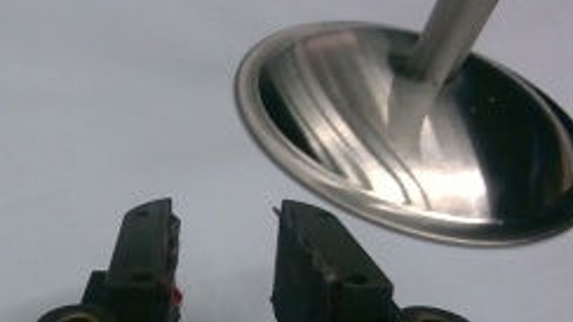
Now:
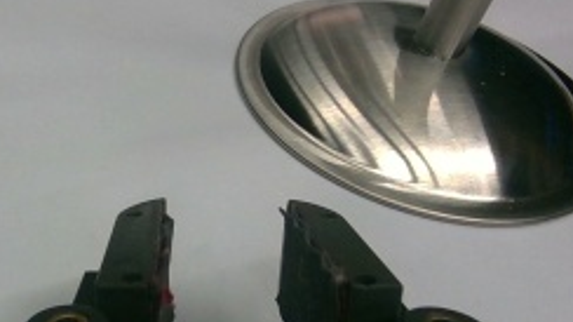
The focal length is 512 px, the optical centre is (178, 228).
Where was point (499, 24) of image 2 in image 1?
[489, 51]
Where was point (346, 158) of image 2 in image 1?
[341, 180]
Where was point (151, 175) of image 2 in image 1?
[150, 190]
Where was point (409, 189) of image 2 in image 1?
[402, 210]
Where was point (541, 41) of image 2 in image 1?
[529, 66]
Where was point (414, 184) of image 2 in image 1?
[407, 206]
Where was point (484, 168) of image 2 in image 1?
[475, 190]
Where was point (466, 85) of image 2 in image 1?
[457, 110]
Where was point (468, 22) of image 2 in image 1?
[460, 48]
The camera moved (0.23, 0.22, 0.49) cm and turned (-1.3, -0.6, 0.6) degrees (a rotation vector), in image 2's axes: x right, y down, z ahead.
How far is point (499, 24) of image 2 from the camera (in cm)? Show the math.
In image 1: (489, 51)
Lens distortion: small
With the camera's turn undone = (489, 51) rotated by (1.3, 0.6, -0.6) degrees = (497, 33)
Disparity in y = 33 - 24 = 9 px, too small to triangulate
Estimated depth ≈ 25.3 cm
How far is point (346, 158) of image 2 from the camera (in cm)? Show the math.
In image 1: (341, 180)
Lens distortion: small
With the camera's turn undone = (341, 180) rotated by (1.3, 0.6, -0.6) degrees = (347, 166)
Disparity in y = 166 - 158 = 8 px, too small to triangulate
Estimated depth ≈ 17.0 cm
